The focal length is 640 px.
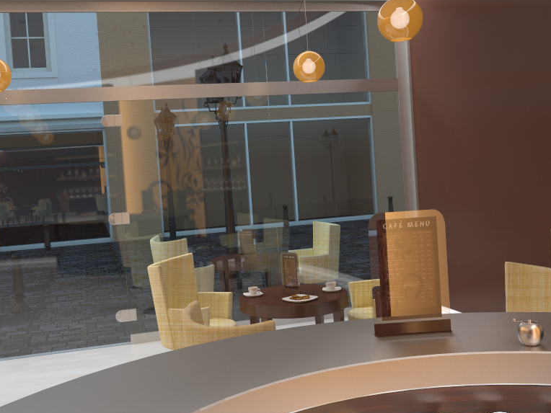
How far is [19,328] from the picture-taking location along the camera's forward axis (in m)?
6.23

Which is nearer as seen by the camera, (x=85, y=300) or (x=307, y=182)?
(x=85, y=300)

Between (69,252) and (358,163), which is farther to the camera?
(358,163)

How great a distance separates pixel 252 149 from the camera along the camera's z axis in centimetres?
686

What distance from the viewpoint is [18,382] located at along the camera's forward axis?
548cm

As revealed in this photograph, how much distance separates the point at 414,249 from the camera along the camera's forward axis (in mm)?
2178

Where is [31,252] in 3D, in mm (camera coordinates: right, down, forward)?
(-2414, 457, 6241)

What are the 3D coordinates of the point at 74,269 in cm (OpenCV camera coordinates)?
(-202, 64, 637)

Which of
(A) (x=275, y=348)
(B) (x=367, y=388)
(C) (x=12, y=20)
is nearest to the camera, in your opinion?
(B) (x=367, y=388)

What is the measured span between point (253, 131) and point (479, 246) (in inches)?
101

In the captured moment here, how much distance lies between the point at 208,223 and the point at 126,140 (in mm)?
1213

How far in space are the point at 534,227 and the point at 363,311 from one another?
159 cm

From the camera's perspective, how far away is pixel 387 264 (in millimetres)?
2178

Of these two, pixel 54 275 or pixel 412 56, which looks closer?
pixel 54 275

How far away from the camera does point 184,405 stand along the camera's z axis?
162 centimetres

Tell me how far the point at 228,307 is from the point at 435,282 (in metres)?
3.41

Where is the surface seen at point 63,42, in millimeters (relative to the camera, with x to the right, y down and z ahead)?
(-2115, -1631, 6254)

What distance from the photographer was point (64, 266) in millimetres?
6337

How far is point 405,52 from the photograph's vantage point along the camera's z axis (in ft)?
23.9

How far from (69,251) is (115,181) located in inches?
33.0

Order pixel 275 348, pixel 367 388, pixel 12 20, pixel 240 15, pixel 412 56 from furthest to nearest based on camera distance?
pixel 412 56 → pixel 240 15 → pixel 12 20 → pixel 275 348 → pixel 367 388

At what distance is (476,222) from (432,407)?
14.5ft

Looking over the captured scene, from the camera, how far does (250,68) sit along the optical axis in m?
6.82
